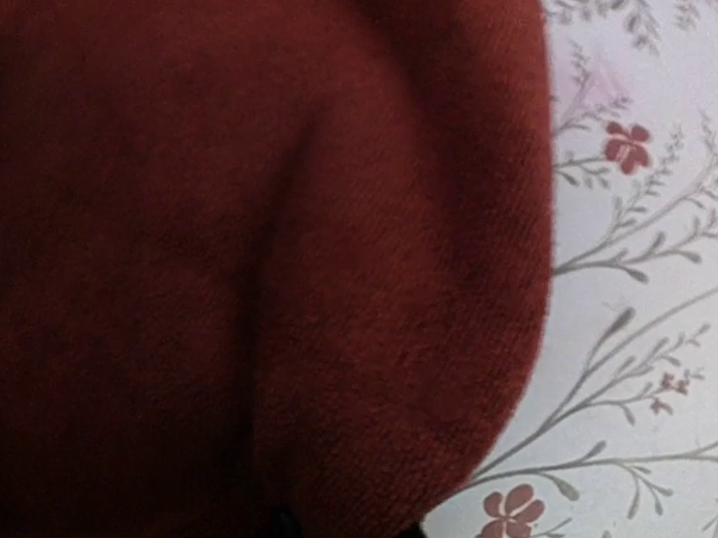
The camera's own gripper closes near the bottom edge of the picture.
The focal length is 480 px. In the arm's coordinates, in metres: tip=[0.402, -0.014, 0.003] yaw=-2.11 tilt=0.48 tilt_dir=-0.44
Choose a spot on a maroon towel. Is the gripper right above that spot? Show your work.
Maroon towel: pixel (254, 252)
Spot straight below the gripper: (343, 523)
Gap right in the picture ≈ -0.017 m
Gap up in the picture ≈ 0.057 m
Picture right, in the arm's axes = (cos(yaw), sin(yaw)) = (cos(-2.11), sin(-2.11)) = (-0.513, -0.858)
Picture up, in the arm's axes = (-sin(yaw), cos(yaw)) = (0.858, -0.513)
Move = gap right * picture right + gap up * picture up = -0.017 * (-0.513, -0.858) + 0.057 * (0.858, -0.513) = (0.058, -0.015) m
Goal = tip + move = (0.402, -0.014) + (0.058, -0.015) = (0.460, -0.029) m
Distance to move = sqrt(0.058^2 + (-0.015)^2) = 0.060 m
Lined up (within 0.02 m)? 0.060 >= 0.02, so no
